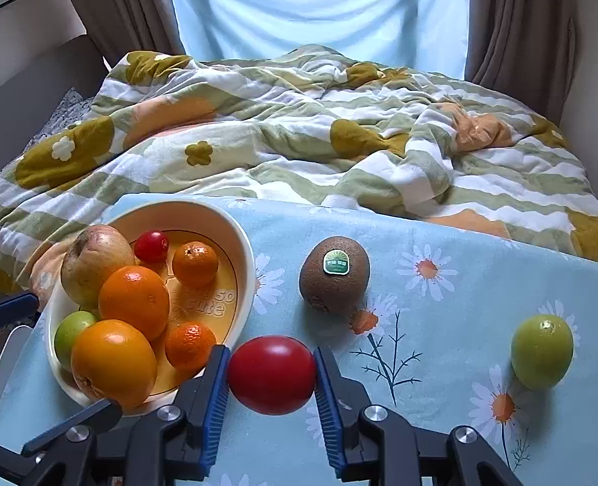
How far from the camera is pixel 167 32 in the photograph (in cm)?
107.0

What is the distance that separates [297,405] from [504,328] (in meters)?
0.203

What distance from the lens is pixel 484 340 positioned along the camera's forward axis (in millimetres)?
202

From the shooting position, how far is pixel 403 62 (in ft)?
3.868

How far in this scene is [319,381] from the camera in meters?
0.100

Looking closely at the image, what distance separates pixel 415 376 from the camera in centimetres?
19.2

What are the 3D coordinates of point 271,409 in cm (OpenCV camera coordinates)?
(-0.9, 6.0, 9.8)

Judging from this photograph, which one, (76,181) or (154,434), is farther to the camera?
(76,181)

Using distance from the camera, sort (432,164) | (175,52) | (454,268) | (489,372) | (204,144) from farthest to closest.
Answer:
(175,52)
(204,144)
(432,164)
(454,268)
(489,372)

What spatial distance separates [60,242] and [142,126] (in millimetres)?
373

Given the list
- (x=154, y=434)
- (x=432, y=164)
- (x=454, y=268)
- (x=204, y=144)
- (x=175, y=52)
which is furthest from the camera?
(x=175, y=52)

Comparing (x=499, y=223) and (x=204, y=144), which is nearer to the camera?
(x=499, y=223)

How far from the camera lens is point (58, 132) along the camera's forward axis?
0.851 metres

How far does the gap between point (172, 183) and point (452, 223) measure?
1.903 feet

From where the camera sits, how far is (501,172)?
2.015 feet

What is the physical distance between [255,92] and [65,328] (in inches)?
31.43

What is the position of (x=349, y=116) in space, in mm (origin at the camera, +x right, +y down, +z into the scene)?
(141, -346, 778)

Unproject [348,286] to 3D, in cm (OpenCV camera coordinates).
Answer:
(3.5, 2.9, 20.9)

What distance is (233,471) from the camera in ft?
0.517

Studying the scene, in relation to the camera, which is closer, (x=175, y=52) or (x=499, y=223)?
(x=499, y=223)

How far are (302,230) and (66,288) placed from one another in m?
0.218

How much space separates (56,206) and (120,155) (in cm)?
21.9

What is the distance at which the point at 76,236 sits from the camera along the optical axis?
23.22 inches
